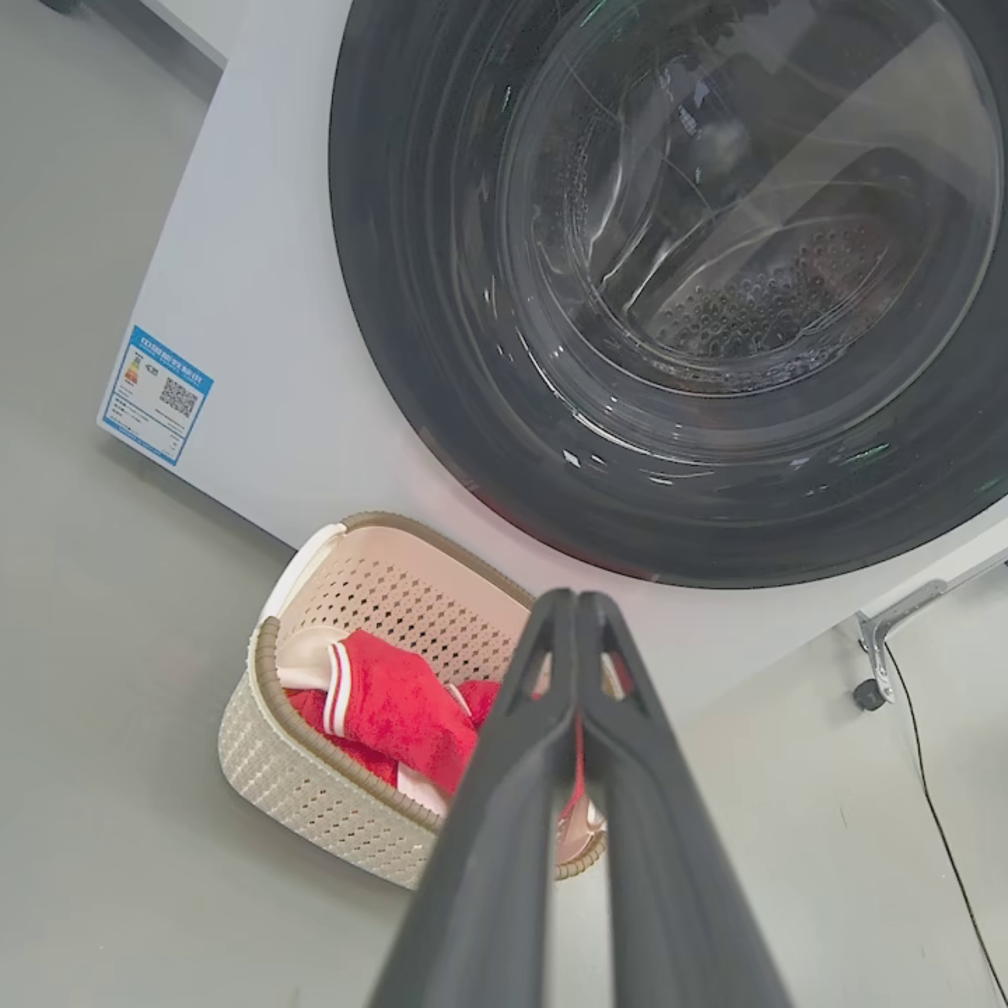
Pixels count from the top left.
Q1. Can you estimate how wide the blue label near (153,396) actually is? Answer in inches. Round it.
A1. 3

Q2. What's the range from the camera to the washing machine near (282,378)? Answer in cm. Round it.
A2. 48

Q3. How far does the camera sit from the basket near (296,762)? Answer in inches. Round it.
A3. 15

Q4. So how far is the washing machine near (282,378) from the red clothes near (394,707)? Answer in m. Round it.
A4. 0.24

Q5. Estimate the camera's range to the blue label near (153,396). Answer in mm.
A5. 500

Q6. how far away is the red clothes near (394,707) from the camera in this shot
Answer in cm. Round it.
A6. 45

